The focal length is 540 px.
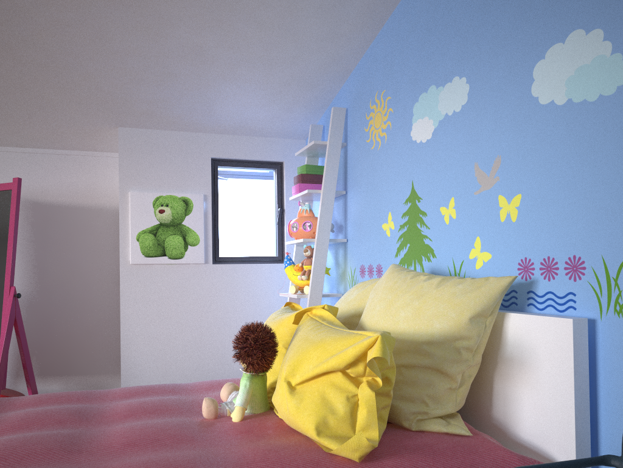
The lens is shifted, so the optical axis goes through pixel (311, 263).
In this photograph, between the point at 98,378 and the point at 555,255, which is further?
the point at 98,378

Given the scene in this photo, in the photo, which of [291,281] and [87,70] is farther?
[291,281]

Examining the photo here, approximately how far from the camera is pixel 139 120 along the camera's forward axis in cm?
323

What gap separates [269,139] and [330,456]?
260cm

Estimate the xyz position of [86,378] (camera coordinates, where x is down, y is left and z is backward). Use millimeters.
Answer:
(754, 1480, -3537)

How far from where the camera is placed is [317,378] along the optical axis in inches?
61.2

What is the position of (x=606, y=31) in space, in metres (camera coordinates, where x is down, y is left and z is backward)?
(-0.60, -0.77, -1.41)

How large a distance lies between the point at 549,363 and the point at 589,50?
0.86 meters

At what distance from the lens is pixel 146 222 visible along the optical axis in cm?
332

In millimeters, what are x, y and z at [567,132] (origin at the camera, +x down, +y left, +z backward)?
(-373, -728, -1533)

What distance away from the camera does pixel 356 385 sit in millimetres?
1499

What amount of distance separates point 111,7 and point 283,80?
38.1 inches

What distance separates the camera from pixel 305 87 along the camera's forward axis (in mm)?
3050

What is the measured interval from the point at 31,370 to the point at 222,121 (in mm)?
1806

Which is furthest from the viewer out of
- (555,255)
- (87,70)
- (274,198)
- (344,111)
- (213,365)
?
(274,198)

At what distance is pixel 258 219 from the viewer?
363 centimetres

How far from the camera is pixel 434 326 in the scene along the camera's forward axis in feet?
5.37

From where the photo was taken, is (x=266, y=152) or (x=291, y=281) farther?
(x=266, y=152)

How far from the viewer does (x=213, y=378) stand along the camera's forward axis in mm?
3452

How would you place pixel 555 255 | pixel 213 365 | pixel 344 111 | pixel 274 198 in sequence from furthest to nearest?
pixel 274 198, pixel 213 365, pixel 344 111, pixel 555 255

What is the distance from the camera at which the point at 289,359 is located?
1.66 m

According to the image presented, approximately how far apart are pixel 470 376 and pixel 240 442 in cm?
72

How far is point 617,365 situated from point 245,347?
106 centimetres
